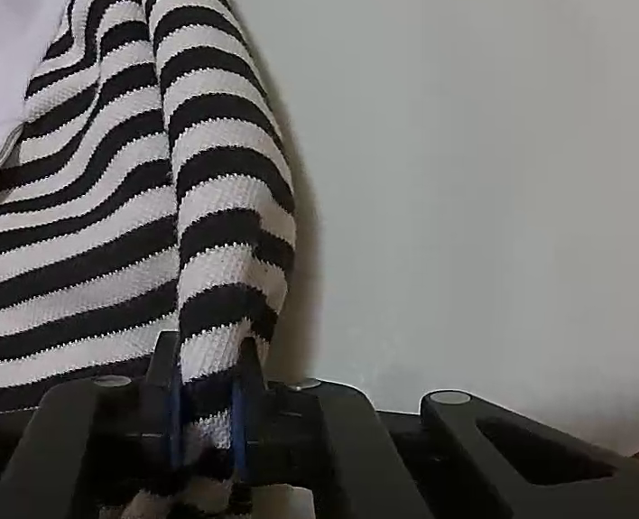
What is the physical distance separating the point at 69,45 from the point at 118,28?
0.024 meters

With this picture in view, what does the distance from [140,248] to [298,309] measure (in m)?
0.044

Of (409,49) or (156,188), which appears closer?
(156,188)

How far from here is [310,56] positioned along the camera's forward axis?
0.202 meters

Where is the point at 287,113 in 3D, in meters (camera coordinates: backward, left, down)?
(-0.196, 0.009, -0.043)

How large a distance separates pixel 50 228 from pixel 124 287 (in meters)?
0.034

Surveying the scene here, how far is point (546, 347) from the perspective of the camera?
0.172m

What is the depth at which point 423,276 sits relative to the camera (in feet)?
0.588

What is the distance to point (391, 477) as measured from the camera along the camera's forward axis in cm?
7.5

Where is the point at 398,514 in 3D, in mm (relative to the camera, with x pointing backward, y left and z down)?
(-67, -9, 27)

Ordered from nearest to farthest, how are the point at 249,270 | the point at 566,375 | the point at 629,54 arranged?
the point at 249,270, the point at 566,375, the point at 629,54

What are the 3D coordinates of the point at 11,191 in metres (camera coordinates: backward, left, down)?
(-0.186, 0.091, -0.019)

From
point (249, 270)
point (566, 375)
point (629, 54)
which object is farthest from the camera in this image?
point (629, 54)

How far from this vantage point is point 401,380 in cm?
17.1

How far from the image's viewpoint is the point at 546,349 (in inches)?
6.77

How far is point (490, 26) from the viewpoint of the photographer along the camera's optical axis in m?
0.204

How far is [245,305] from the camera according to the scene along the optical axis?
4.96 inches

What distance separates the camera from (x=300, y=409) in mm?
100

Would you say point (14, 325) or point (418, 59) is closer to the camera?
point (14, 325)

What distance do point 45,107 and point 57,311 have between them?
0.215 feet

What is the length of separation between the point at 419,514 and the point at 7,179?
166mm

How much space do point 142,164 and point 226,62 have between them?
4.1 centimetres

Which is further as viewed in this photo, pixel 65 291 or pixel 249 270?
pixel 65 291
